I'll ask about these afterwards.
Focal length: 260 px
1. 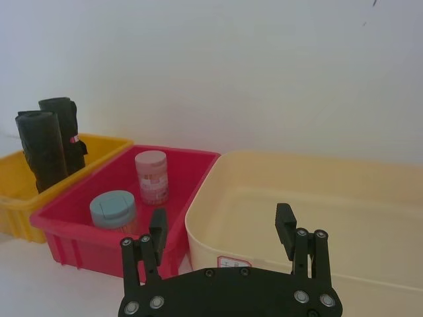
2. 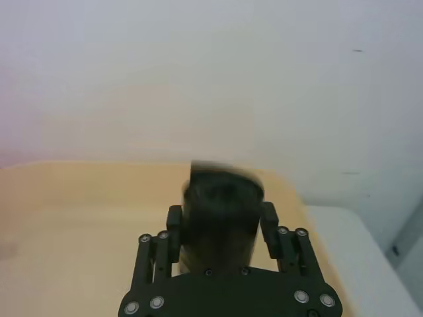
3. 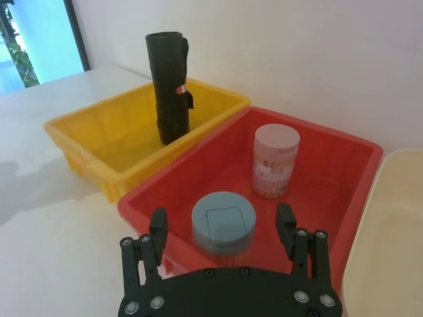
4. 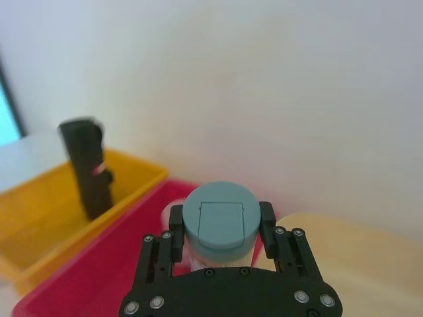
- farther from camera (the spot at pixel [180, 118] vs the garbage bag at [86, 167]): the spot at pixel [180, 118]
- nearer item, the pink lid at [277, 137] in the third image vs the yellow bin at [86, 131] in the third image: the pink lid
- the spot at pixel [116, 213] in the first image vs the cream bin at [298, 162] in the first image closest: the spot at pixel [116, 213] in the first image
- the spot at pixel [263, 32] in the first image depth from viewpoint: 42.8 cm
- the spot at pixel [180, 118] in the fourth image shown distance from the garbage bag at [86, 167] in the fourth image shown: 17.3 cm
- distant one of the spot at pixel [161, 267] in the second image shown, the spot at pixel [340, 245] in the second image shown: the spot at pixel [340, 245] in the second image shown
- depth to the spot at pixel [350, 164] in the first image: 41.9 cm
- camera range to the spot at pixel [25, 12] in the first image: 54.7 cm
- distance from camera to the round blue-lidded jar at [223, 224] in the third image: 19.0 cm
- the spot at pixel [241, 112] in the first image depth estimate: 50.0 cm
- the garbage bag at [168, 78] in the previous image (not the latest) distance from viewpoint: 34.0 cm
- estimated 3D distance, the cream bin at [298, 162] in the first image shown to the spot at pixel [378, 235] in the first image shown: 15.8 cm
